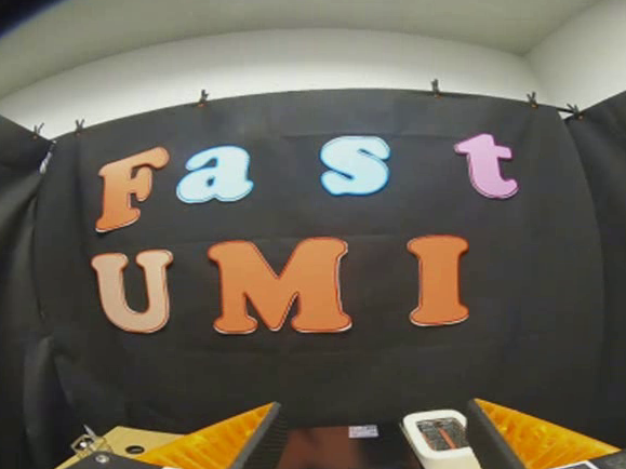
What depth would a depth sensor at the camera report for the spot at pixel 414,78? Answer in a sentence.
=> It's about 53.8 inches away.
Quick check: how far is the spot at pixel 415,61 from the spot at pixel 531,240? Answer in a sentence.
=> I'd say 42.2 inches.
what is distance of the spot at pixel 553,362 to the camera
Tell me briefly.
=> Roughly 32.8 inches from the viewpoint.
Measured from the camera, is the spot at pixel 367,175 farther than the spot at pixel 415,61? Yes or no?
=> No.
